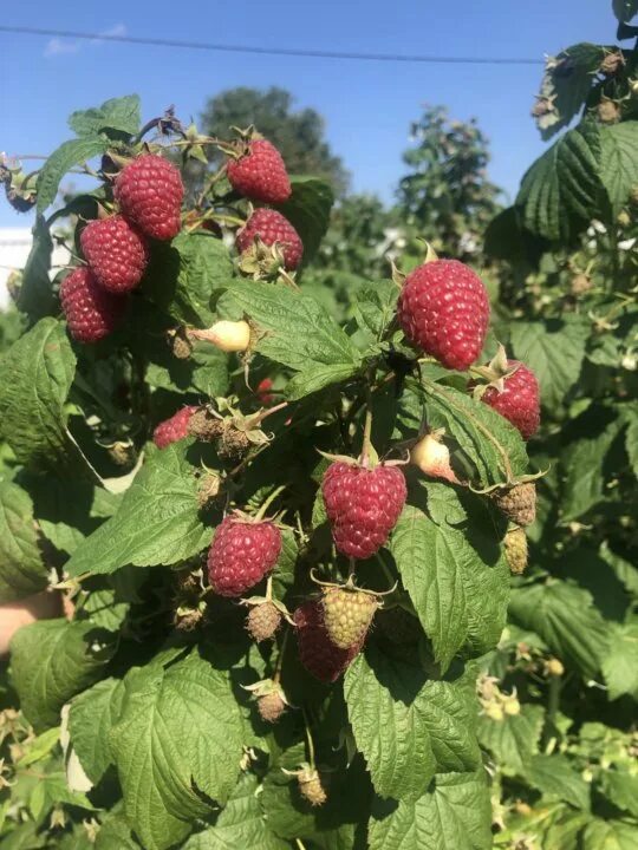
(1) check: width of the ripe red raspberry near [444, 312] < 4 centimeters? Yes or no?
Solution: Yes.
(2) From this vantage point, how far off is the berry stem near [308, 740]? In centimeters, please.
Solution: The range from the camera to the berry stem near [308, 740] is 37 centimeters.
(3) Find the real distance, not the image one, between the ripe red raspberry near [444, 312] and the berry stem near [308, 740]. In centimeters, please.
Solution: The ripe red raspberry near [444, 312] and the berry stem near [308, 740] sit about 16 centimeters from each other.
